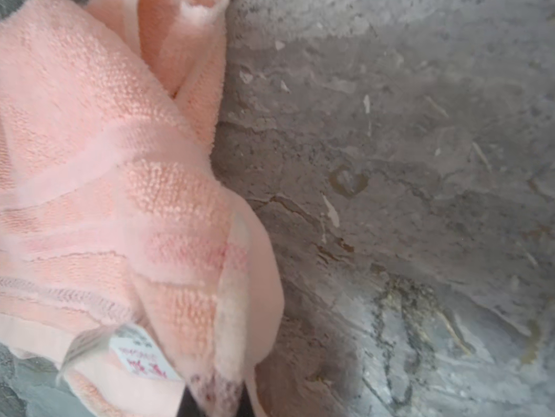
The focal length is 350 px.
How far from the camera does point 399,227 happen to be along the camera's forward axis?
5.69 inches

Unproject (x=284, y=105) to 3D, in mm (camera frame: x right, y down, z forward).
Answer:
(2, -42, 155)

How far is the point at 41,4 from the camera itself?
0.136 metres

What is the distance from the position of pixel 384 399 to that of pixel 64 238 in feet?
0.536

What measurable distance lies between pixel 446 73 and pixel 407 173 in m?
0.035

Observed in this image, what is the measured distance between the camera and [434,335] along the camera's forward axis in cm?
14.5

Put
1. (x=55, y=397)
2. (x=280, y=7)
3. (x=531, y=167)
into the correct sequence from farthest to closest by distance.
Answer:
(x=55, y=397) > (x=280, y=7) > (x=531, y=167)

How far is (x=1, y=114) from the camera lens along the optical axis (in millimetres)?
161

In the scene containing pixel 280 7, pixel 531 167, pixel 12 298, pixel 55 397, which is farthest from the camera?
pixel 55 397

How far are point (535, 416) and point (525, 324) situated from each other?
2.8 centimetres

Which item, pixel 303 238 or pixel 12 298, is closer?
pixel 303 238

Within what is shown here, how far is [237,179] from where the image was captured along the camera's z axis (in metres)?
0.166

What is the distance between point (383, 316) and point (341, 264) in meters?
0.023

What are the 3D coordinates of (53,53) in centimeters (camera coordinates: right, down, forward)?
(-9.7, -6.3, 13.4)

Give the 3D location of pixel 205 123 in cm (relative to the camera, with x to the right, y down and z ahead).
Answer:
(-3.5, -3.7, 16.0)

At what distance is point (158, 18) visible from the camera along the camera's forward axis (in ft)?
0.495

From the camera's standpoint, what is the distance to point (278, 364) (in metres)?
0.169

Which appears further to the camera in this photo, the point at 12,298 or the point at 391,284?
the point at 12,298

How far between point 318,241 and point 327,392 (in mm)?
60

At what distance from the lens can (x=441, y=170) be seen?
13.8 centimetres

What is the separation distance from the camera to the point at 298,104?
0.153m

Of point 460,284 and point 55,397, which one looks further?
point 55,397

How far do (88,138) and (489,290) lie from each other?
0.164m
